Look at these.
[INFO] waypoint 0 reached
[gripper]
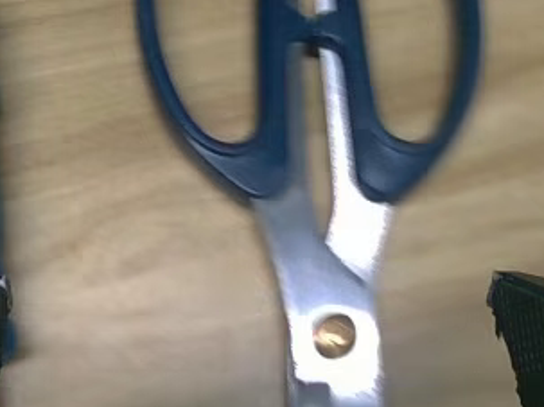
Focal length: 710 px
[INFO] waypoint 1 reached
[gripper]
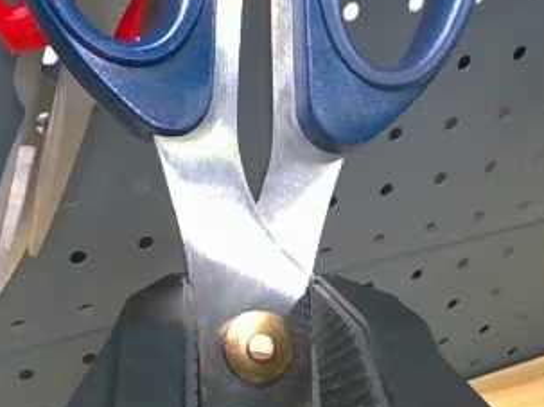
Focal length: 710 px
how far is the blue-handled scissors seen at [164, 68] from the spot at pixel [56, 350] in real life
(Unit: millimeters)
Straight line: 186 millimeters.
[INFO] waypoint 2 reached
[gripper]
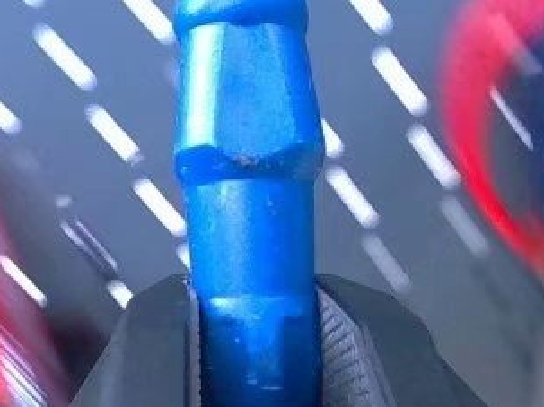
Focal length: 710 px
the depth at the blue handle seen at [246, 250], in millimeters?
88 millimeters, roughly.
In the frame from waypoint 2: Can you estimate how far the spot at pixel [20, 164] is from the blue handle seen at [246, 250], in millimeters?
approx 106 millimeters
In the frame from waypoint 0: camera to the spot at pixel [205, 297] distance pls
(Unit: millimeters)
Roughly 149 millimeters.
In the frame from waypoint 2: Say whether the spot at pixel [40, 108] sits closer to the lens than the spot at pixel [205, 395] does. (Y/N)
N
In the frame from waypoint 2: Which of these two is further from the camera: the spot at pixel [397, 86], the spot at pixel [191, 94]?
It would be the spot at pixel [397, 86].
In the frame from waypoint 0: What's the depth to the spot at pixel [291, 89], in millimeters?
It's 162 millimeters away.
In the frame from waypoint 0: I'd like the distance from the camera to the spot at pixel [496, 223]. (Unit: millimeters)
Depth: 163 millimeters.
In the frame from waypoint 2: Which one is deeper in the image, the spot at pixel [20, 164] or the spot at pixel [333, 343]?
The spot at pixel [20, 164], it's more distant.
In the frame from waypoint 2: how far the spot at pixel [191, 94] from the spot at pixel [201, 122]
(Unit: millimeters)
That's roughly 5 millimeters.
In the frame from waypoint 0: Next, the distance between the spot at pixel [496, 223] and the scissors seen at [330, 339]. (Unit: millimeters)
Looks like 47 millimeters.
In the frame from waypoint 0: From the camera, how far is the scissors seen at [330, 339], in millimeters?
147 millimeters or so.
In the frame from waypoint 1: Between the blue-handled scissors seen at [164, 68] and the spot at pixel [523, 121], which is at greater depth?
The farther one is the spot at pixel [523, 121].
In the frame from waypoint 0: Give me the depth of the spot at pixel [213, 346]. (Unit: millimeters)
Somewhere near 146 millimeters.
